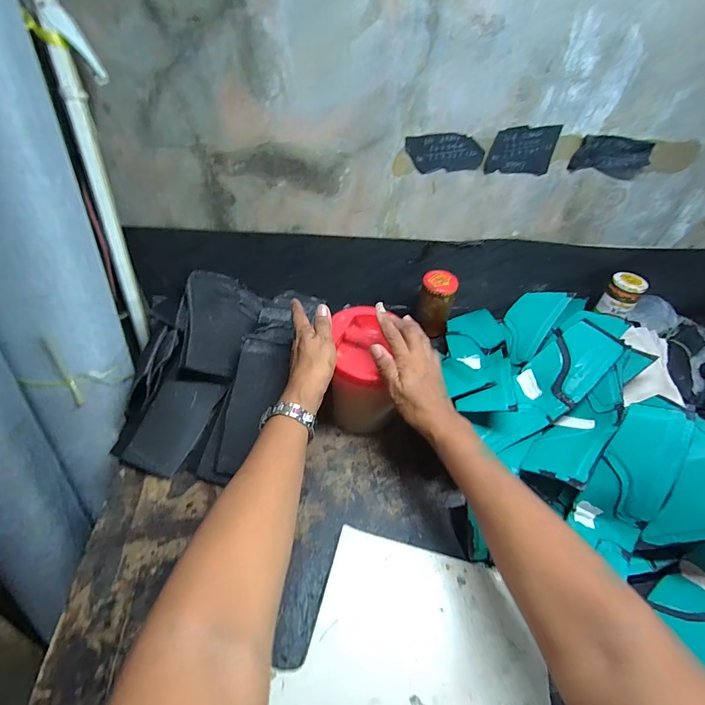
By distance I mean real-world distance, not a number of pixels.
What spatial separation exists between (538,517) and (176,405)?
45.3 cm

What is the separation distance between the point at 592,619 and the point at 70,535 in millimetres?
616

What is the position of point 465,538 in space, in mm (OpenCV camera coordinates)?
(135, 221, 432)

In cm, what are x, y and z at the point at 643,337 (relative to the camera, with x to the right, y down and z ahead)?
(53.2, -2.7, 65.1)

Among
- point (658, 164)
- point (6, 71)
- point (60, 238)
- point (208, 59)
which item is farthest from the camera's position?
point (658, 164)

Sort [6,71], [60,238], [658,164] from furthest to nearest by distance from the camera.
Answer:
[658,164]
[60,238]
[6,71]

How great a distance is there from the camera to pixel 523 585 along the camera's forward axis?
0.976 feet

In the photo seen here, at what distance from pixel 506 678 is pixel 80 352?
1.834 ft

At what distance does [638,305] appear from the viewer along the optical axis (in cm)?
71.0

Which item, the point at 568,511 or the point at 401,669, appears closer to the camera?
the point at 401,669

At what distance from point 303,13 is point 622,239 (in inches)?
25.61

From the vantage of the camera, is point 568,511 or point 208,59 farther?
point 208,59

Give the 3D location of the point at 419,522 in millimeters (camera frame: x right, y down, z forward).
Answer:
(84, 209, 451)

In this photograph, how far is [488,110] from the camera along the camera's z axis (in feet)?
1.720

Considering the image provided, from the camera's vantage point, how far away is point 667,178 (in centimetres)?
60.3

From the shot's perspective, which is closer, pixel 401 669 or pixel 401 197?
pixel 401 669

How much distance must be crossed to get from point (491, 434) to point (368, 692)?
0.288 meters

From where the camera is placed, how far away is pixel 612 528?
41.3cm

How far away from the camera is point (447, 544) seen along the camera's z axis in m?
0.431

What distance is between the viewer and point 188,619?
223mm

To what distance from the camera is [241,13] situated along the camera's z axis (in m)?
0.450

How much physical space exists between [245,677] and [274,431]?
0.555 ft

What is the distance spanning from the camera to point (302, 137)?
0.541 metres
